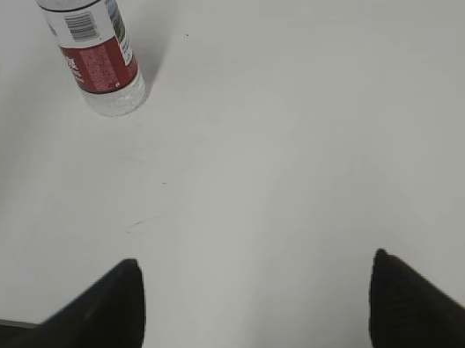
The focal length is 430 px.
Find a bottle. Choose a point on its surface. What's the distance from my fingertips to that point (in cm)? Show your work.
Where the fingertips would meet: at (256, 285), depth ≈ 12.1 cm
Bottle: at (99, 54), depth ≈ 38.8 cm
Forward = object depth - fingertip depth = 38.8 - 12.1 = 26.7 cm
Right of the fingertips ≈ -14.3 cm
Down from the fingertips ≈ -15.1 cm
Straight-line distance = √(forward² + right² + down²) = √(26.7² + (-14.3)² + (-15.1)²) = 33.8 cm
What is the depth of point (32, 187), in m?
0.403
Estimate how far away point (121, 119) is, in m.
0.451
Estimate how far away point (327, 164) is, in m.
0.410
